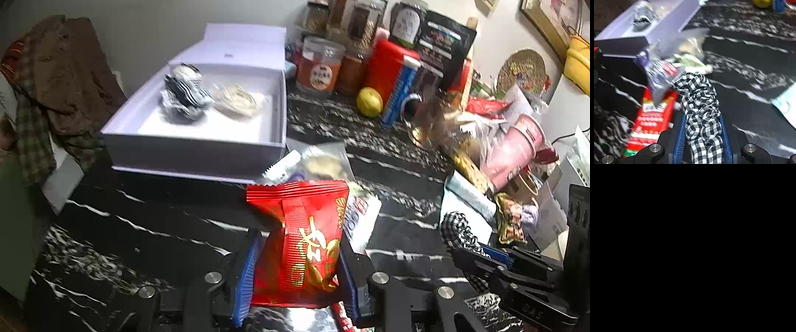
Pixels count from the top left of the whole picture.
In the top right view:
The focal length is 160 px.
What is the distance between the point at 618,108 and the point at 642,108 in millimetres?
62

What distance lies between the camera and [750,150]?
0.246 feet

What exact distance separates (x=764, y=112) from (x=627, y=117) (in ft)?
0.65

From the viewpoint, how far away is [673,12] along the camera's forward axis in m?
0.32

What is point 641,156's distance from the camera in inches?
2.85

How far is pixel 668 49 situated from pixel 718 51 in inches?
3.97

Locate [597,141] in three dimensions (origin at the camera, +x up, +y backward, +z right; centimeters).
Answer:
(-10.1, -21.8, -16.4)

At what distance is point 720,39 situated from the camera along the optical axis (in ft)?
0.96

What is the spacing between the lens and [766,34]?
0.873ft

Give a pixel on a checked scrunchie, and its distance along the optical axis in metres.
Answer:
[701, 105], 0.115 metres

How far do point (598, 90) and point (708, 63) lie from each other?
24.6 cm

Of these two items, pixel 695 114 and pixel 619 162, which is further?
pixel 695 114

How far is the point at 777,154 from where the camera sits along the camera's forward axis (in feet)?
0.46

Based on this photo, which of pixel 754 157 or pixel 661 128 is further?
pixel 661 128

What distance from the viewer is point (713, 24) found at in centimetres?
33.6

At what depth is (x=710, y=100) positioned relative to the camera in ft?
0.38

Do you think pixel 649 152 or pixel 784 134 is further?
pixel 784 134

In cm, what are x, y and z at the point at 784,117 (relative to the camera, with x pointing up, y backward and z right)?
(-4.3, -16.3, 10.5)
